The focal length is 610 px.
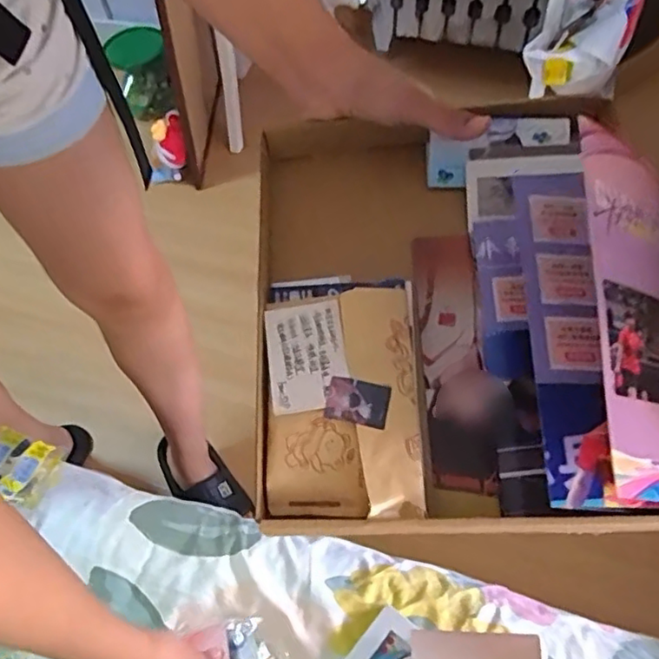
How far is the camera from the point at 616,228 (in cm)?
35.3

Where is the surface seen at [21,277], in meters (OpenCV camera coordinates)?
(-0.695, -0.114, 1.358)

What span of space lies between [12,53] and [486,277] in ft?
1.365

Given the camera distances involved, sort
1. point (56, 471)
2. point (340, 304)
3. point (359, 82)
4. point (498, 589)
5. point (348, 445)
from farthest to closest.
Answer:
point (56, 471) > point (498, 589) > point (359, 82) > point (340, 304) > point (348, 445)

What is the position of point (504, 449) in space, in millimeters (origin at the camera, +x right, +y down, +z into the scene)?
(112, 79, 394)

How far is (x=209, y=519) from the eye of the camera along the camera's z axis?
683 millimetres

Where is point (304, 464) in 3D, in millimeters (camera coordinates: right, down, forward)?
(-16, 86, 377)

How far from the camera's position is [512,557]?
3.283 feet

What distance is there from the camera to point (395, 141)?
0.508 m

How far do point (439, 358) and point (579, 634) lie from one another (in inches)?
14.30

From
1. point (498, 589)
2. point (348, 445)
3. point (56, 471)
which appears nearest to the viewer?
point (348, 445)

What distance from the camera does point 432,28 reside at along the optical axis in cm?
160.5

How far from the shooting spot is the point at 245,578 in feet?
2.021

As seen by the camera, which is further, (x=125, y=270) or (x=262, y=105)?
(x=262, y=105)

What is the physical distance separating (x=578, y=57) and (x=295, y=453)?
3.394ft

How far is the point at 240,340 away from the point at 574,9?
2.679ft

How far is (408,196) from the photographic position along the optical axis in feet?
1.611

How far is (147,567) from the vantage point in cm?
63.2

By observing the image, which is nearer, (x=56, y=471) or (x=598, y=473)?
(x=598, y=473)

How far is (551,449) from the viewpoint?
34.1 cm

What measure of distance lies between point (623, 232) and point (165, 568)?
53.6 centimetres

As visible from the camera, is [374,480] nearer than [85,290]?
Yes

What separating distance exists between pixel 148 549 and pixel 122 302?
0.281 m
